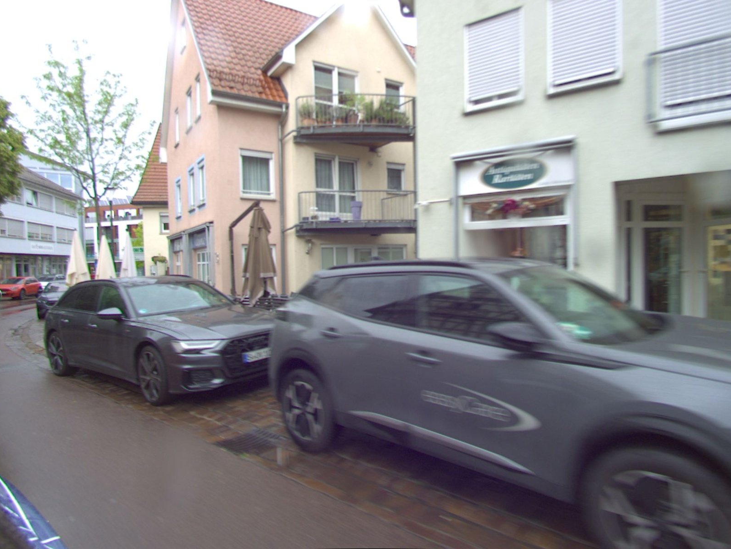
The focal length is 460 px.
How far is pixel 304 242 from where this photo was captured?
1399 centimetres

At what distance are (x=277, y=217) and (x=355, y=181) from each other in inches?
114

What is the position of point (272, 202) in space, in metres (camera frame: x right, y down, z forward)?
(-2.88, -2.15, 14.11)

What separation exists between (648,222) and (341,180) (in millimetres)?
9664

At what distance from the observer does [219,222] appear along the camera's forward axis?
13286 mm

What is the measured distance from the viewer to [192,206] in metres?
16.8

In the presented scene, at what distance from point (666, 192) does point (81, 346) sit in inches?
373

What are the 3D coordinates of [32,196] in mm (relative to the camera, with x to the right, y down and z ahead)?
(-28810, -6608, 40038)

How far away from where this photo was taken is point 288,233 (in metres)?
14.0

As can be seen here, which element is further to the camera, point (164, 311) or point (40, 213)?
point (40, 213)

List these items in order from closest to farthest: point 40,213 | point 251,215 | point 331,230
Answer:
1. point 251,215
2. point 331,230
3. point 40,213

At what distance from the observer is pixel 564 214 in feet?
22.1

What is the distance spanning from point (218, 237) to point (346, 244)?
3969 mm

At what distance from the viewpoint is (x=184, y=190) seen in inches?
678

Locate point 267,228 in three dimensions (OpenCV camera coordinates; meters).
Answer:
(-2.51, -1.14, 11.76)

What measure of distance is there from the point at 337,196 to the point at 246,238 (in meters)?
3.15

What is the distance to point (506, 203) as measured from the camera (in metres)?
7.18

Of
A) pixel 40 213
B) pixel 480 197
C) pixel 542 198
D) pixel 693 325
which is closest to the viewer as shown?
pixel 693 325

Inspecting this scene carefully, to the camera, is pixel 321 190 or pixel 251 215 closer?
pixel 251 215

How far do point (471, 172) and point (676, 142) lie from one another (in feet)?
9.15

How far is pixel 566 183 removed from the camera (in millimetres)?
6642

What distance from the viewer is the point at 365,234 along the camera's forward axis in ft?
45.9

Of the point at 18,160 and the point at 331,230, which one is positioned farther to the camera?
the point at 18,160
